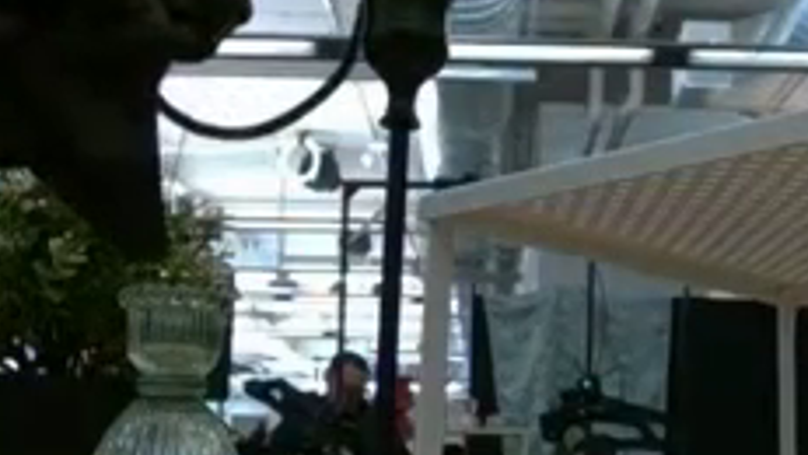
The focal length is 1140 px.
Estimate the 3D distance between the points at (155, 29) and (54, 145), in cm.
5.3
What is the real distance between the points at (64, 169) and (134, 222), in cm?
3.1
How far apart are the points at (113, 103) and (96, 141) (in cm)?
1.9
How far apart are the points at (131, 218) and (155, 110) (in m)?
0.04
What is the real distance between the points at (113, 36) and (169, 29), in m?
0.02
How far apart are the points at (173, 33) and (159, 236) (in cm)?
6.9
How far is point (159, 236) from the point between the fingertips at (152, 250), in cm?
0.6
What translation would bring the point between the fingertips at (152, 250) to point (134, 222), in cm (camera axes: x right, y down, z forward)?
-0.3, -0.9, -0.9
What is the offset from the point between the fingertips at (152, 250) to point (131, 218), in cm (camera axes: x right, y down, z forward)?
-0.4, -1.0, -1.0
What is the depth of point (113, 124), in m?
0.38
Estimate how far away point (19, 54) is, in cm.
36.3
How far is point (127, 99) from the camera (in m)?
0.39
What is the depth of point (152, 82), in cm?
39.1
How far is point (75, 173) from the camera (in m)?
0.39
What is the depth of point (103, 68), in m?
0.39
